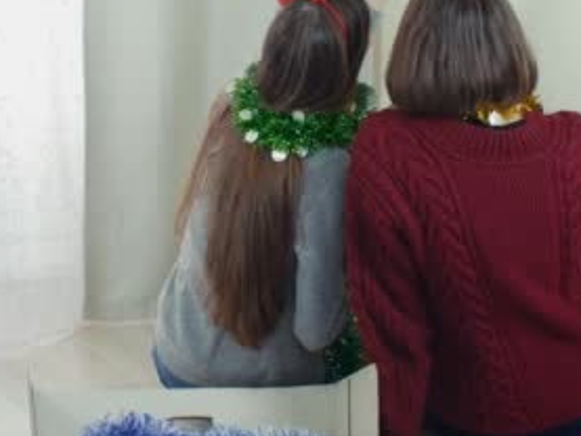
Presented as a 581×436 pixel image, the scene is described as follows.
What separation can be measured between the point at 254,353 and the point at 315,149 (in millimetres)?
337

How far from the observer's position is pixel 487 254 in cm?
191

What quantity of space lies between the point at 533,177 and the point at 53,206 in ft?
4.42

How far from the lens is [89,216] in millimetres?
3054

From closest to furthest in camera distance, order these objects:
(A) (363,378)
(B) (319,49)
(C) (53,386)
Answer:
(A) (363,378) → (B) (319,49) → (C) (53,386)

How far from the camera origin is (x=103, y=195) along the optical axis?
304cm

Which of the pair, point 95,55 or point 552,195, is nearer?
point 552,195

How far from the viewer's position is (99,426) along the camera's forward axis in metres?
1.19

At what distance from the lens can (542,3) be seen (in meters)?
2.69

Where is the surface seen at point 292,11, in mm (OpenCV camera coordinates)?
(3, -313, 1937)

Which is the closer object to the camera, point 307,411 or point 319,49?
point 307,411

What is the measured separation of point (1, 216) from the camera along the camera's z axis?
2870mm

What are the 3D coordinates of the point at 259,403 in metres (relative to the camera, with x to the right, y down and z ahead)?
(-0.04, 0.21, 1.44)

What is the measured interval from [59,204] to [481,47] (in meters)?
1.33

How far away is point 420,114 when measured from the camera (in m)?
1.96

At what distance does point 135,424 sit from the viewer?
3.96 ft

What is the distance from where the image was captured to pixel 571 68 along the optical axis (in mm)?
2625

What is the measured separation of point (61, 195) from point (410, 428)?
129cm

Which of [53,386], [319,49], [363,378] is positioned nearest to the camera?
[363,378]

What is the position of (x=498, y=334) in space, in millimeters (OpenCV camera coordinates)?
(312, 175, 1955)

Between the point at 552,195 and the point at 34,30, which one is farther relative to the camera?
the point at 34,30

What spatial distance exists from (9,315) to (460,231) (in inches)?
52.8

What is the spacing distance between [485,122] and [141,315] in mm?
1364
